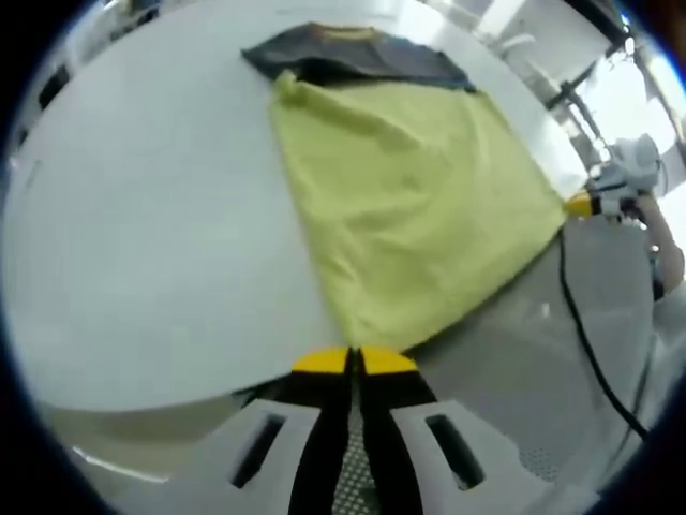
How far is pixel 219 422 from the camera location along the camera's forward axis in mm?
101

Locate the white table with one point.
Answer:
[150,236]

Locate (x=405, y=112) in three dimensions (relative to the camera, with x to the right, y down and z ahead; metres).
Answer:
(0.054, -0.138, 0.191)

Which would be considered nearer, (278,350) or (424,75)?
(278,350)

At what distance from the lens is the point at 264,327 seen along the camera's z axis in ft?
0.409

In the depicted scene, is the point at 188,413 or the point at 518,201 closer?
the point at 188,413

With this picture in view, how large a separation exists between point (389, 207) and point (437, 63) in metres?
0.310

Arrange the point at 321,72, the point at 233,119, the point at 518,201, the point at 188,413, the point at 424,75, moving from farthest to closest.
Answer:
the point at 424,75, the point at 518,201, the point at 321,72, the point at 233,119, the point at 188,413

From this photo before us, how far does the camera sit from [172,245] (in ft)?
0.397

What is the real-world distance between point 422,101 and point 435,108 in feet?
0.055

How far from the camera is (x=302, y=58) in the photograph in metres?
0.162

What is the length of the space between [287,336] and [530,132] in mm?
492

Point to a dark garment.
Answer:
(354, 54)

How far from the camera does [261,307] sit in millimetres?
127

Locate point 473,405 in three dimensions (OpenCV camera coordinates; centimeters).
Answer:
(10.6, 13.3, 14.4)

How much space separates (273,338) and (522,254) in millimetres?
240

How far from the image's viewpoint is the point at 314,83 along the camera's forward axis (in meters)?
0.176

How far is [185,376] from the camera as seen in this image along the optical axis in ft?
0.335

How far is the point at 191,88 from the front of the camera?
0.508ft
